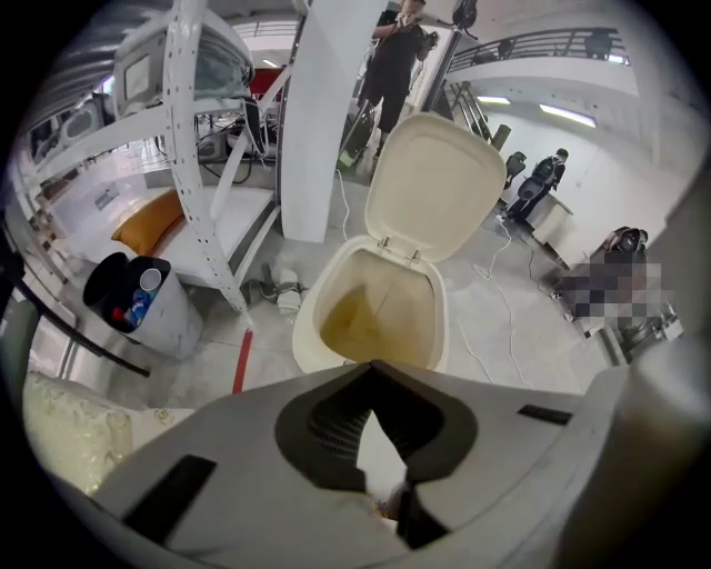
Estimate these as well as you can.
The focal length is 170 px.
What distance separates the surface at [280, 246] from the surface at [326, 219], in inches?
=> ~9.9 inches
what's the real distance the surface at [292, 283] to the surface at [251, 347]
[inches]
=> ~10.1 inches
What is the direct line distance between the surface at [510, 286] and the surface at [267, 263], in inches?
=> ~66.6 inches
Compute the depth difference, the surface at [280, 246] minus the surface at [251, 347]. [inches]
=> ~11.4 inches
